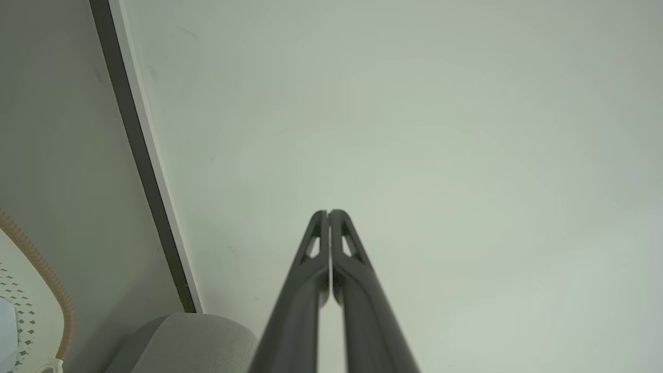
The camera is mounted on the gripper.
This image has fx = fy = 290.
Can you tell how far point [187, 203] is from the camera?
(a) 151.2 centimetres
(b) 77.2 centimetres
b
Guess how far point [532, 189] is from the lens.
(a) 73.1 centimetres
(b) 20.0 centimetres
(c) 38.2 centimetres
a
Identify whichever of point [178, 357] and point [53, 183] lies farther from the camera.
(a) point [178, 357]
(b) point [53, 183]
a
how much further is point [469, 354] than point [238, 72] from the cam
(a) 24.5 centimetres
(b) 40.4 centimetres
b
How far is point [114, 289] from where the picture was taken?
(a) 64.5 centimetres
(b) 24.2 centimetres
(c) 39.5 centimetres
a
